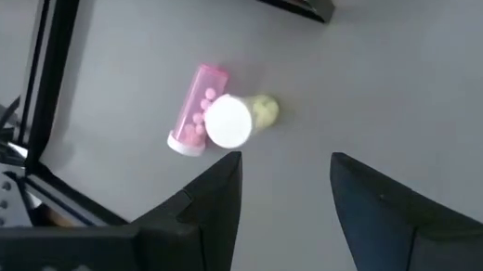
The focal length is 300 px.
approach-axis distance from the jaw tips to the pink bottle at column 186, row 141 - 3.8 inches
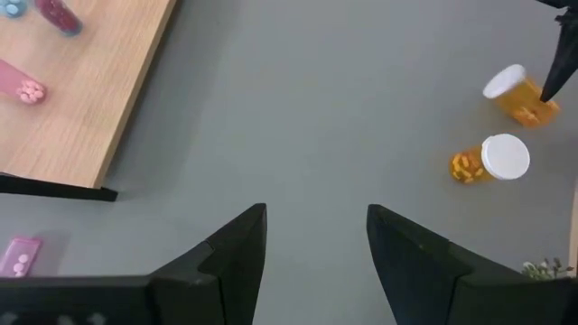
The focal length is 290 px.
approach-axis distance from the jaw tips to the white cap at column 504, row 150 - 7.0 inches
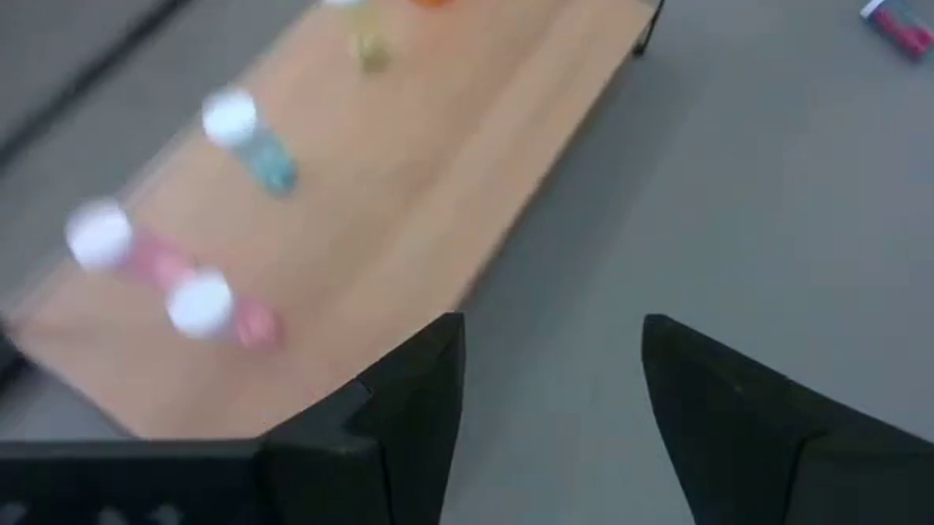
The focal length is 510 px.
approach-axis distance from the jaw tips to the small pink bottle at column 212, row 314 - 3.7 inches
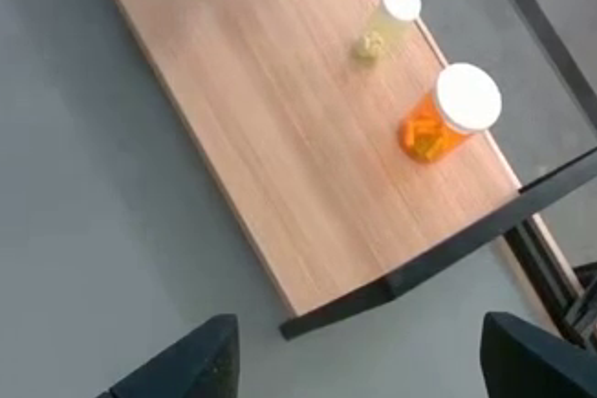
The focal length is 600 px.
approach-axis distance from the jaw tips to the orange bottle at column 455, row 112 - 10.6 inches
